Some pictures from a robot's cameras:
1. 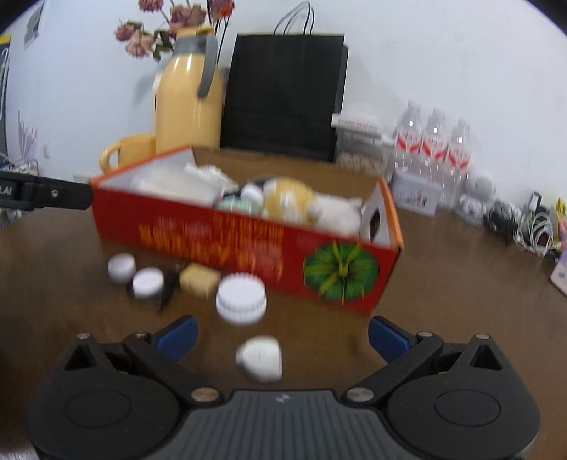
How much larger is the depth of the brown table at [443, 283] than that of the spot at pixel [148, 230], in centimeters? approximately 3.8 cm
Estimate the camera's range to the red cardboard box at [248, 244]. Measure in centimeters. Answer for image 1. approximately 21.0 cm
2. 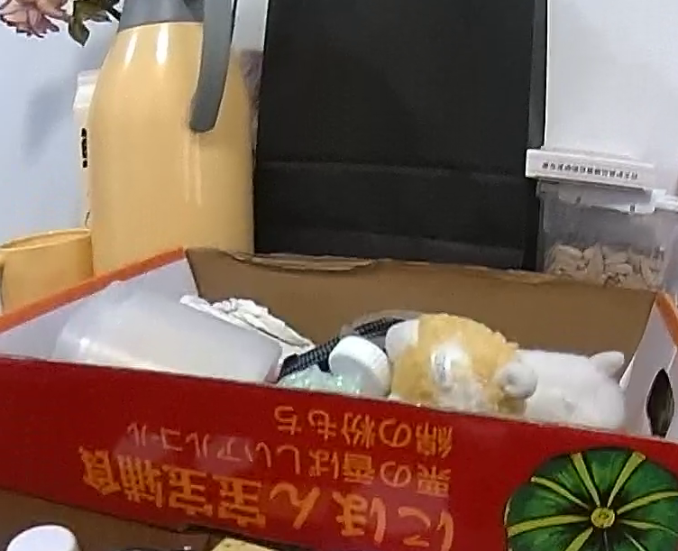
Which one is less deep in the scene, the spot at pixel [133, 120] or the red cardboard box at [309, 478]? the red cardboard box at [309, 478]
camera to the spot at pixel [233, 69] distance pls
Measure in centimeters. approximately 53.6 cm
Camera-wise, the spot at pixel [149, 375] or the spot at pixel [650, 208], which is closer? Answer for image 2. the spot at pixel [149, 375]
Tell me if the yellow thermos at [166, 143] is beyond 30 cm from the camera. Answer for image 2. yes
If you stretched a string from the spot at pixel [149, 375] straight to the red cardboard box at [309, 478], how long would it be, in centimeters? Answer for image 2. approximately 6.7 cm
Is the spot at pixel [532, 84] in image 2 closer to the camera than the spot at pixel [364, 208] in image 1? no
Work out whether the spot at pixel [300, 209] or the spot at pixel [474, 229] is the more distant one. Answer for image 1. the spot at pixel [474, 229]
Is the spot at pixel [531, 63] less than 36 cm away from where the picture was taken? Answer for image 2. no
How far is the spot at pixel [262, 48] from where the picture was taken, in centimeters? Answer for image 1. approximately 44.3 cm
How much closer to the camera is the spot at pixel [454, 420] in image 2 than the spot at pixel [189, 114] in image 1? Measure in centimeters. 22.2 cm
